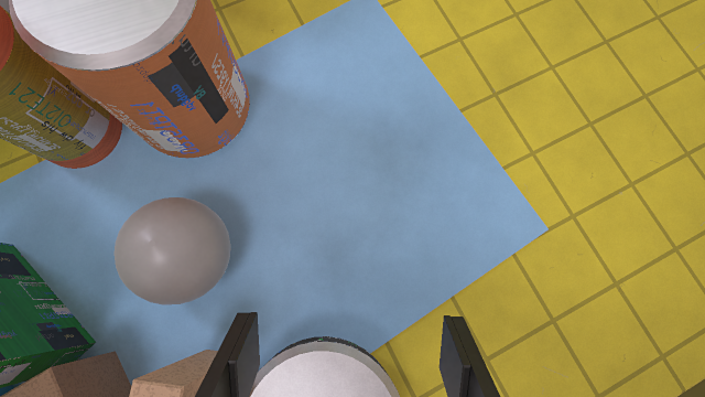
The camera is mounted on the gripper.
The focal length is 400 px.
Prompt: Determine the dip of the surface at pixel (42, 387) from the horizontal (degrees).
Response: 0

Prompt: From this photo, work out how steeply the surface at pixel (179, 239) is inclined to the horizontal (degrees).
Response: 23

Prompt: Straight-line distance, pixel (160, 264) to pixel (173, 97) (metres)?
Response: 0.077

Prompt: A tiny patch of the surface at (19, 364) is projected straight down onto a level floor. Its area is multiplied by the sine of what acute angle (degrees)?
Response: 0

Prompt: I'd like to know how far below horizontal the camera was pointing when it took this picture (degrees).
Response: 76

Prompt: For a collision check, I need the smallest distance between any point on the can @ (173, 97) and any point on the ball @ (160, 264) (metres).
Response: 0.032

